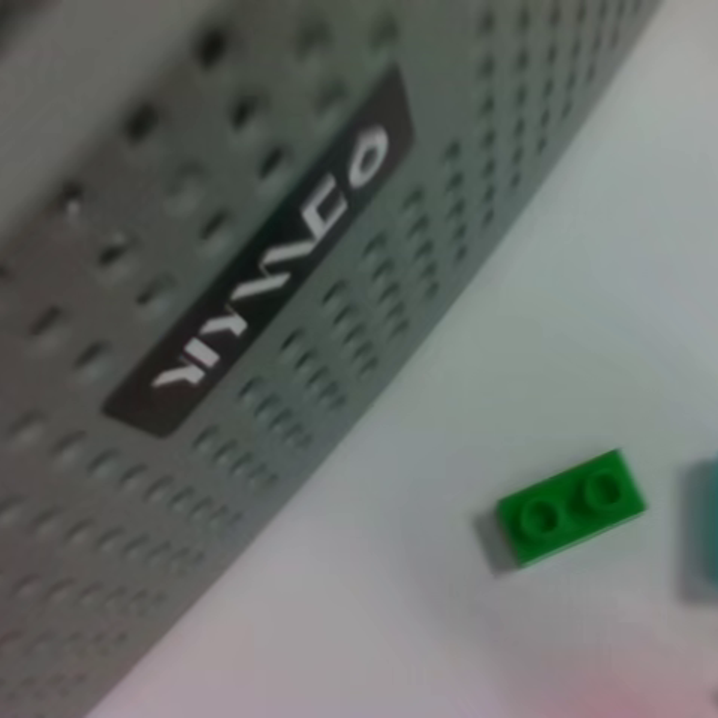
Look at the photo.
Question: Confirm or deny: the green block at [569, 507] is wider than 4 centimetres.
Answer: No

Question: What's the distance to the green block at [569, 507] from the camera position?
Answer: 0.208 metres

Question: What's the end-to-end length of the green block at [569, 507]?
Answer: 0.032 metres

